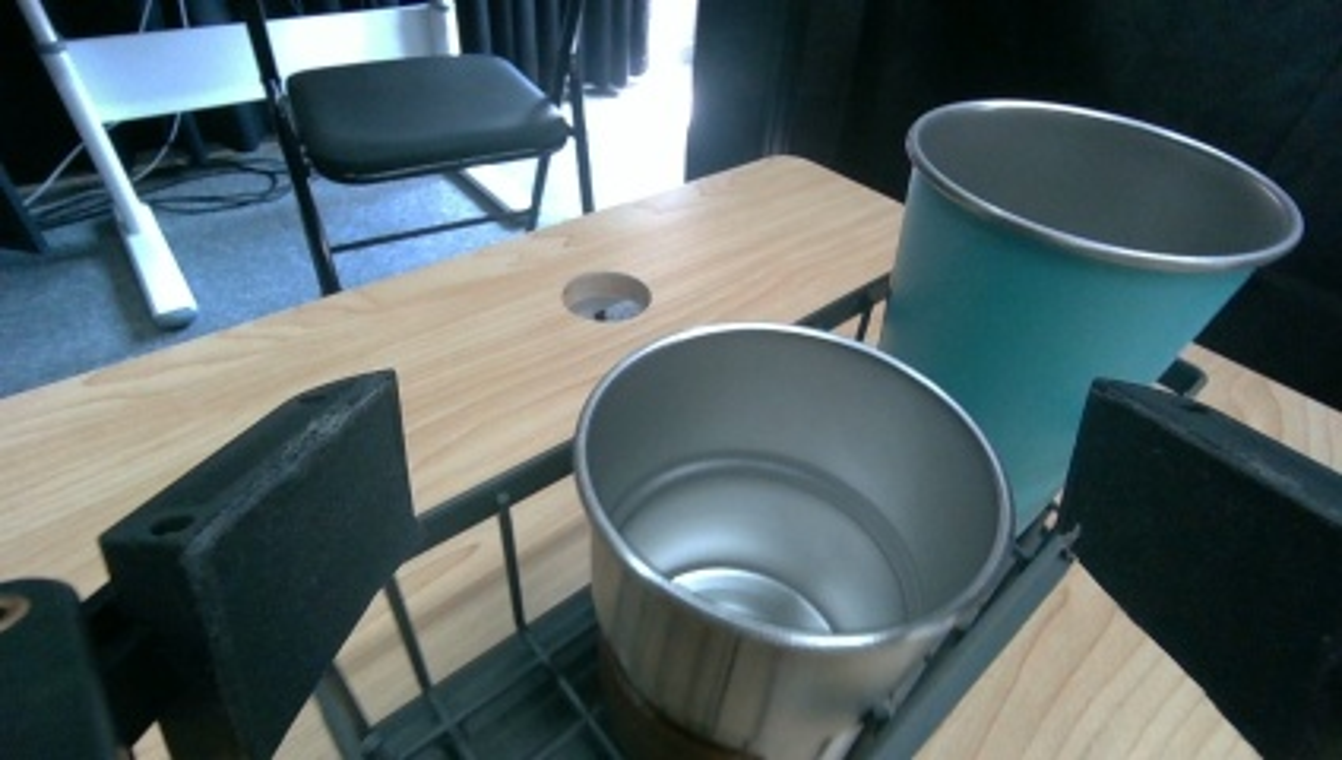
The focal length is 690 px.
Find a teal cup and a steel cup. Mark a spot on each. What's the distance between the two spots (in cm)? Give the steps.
Teal cup: pixel (1074, 270), depth ≈ 13.8 cm
Steel cup: pixel (792, 536), depth ≈ 18.1 cm
Gap across the image ≈ 8.0 cm
Depth gap = 18.1 - 13.8 = 4.3 cm
Straight-line distance = √(gap across the image² + depth gap²) = √(8.0² + 4.3²) = 9.1 cm
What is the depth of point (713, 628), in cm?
9.9
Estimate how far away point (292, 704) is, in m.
0.067
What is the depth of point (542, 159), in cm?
128.4
